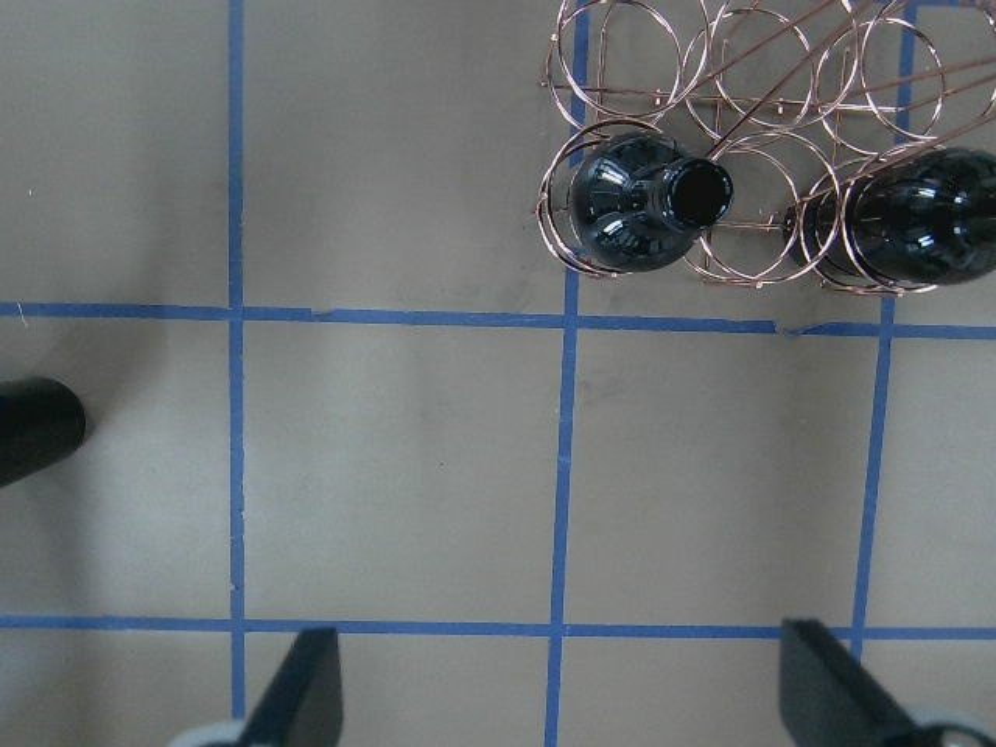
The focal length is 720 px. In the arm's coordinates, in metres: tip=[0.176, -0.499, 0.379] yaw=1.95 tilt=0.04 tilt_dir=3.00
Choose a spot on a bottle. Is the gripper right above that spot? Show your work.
Bottle: at (627, 179)
Going straight down, the gripper lands at: (509, 423)
Offset right in the picture ≈ 0.055 m
Offset up in the picture ≈ 0.141 m
Picture right, in the arm's axes = (cos(yaw), sin(yaw)) = (cos(1.95), sin(1.95)) = (-0.370, 0.929)
Picture up, in the arm's axes = (-sin(yaw), cos(yaw)) = (-0.929, -0.370)
Move = offset right * picture right + offset up * picture up = 0.055 * (-0.370, 0.929) + 0.141 * (-0.929, -0.370) = (-0.151, -0.001) m
Goal = tip + move = (0.176, -0.499) + (-0.151, -0.001) = (0.025, -0.500) m
Distance to move = sqrt((-0.151)^2 + (-0.001)^2) = 0.151 m
Lined up (within 0.02 m)? 0.151 >= 0.02, so no
